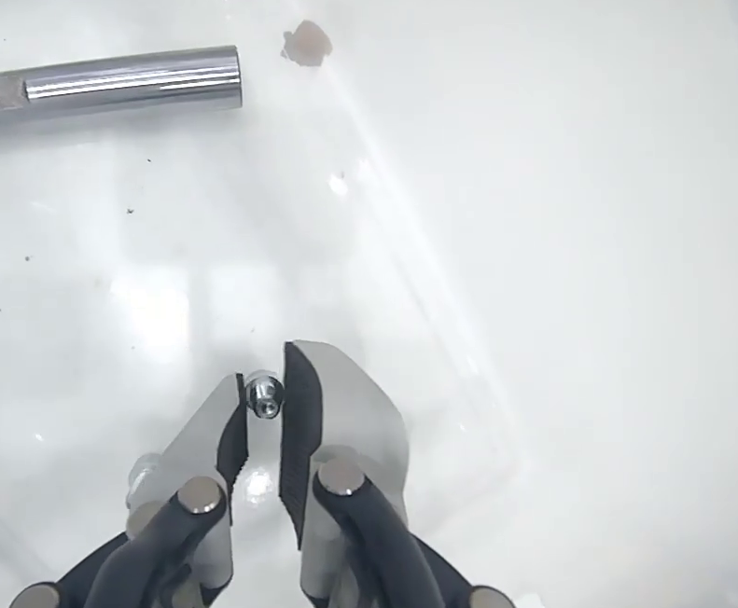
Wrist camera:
1. Can you tell if the surface at (x=229, y=33) is more than 20 cm away from the camera? True or false?
false
2. As seen in the photo, which lies farther from the camera: the small metal bolt near (x=264, y=395) or the surface at (x=370, y=371)? Use a full sentence.
Of the small metal bolt near (x=264, y=395) and the surface at (x=370, y=371), the more distant from the viewpoint is the surface at (x=370, y=371).
3. distance camera the surface at (x=232, y=178)
Report lengths in cm. Round it. Use a full sentence.
The estimated depth of the surface at (x=232, y=178) from the camera is 13 cm.
4. Say the depth of the surface at (x=99, y=22). Report lengths in cm. Round it. Use a full sentence.
The surface at (x=99, y=22) lies at roughly 11 cm from the camera.
5. how far away is the small metal bolt near (x=264, y=395) from the surface at (x=370, y=371)
Report lengths in cm. Round it. Reply in plain English.
Straight-line distance, the surface at (x=370, y=371) to the small metal bolt near (x=264, y=395): 5 cm.
6. For this image, determine the depth of the surface at (x=66, y=31). Report lengths in cm. Round it. Use a full sentence.
The z-distance from the camera to the surface at (x=66, y=31) is 11 cm.
7. Where along the depth axis is the surface at (x=216, y=282), counting from the camera, in cm? Round it. Use a full sentence.
Relative to the camera, the surface at (x=216, y=282) sits at a depth of 13 cm.
